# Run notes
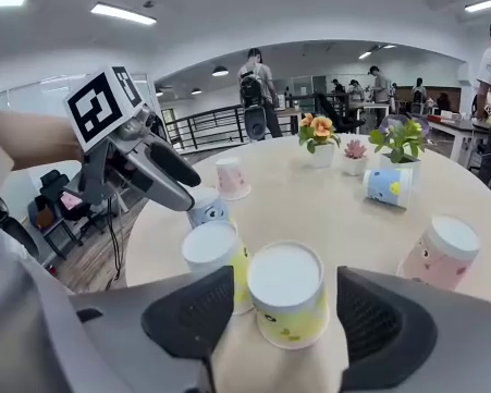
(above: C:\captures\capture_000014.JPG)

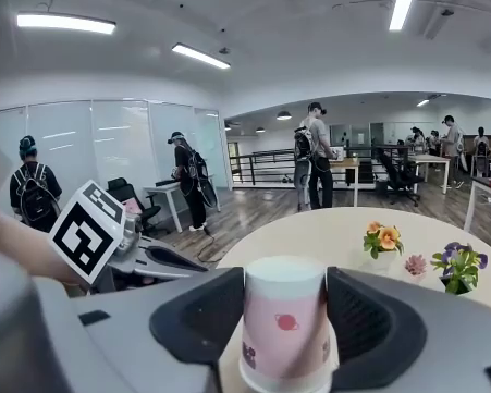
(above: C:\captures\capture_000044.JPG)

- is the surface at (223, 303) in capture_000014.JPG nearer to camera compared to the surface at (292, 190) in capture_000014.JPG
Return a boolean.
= true
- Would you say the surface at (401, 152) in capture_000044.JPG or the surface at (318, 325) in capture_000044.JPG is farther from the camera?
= surface at (401, 152) in capture_000044.JPG
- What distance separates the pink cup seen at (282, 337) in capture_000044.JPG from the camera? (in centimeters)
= 8.1
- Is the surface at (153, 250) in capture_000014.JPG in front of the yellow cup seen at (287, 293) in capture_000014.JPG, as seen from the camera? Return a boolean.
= false
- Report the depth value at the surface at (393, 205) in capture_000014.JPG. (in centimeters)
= 21.8
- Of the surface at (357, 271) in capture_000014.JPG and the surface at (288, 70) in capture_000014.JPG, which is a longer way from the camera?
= surface at (288, 70) in capture_000014.JPG
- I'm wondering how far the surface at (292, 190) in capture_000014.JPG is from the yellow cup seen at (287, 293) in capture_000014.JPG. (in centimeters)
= 28.3
